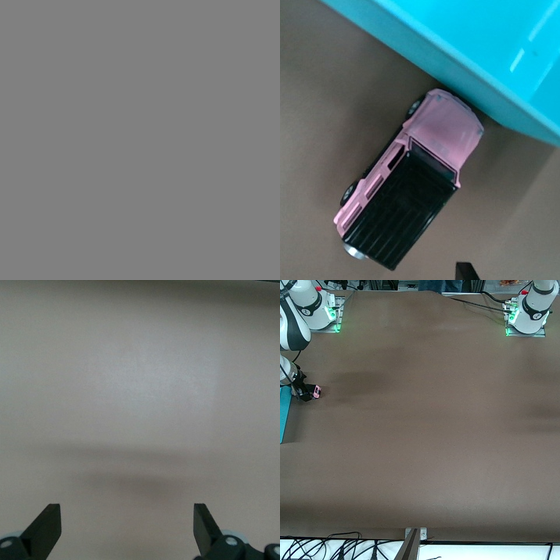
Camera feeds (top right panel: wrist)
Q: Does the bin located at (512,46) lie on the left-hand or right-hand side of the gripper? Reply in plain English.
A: To bring the tool in line with the bin located at (512,46), nudge it right.
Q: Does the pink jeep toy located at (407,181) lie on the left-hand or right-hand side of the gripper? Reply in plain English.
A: To bring the tool in line with the pink jeep toy located at (407,181), nudge it right.
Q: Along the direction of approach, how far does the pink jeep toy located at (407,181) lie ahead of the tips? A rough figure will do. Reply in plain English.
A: Ignoring sideways offset, the pink jeep toy located at (407,181) is ahead of the fingertips along the tool axis by 3 centimetres.
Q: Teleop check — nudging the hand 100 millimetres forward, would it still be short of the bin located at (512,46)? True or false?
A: false
